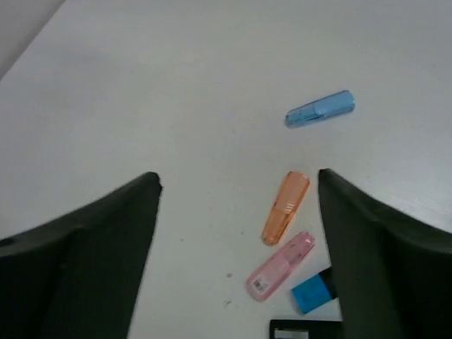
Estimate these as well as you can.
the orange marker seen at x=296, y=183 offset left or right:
right: 2.2 inches
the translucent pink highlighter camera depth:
13.7 inches
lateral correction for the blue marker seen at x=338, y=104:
right
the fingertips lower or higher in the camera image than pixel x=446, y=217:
higher
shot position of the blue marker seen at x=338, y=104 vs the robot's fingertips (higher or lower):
higher
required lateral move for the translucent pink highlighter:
right
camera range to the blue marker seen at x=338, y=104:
16.1 inches
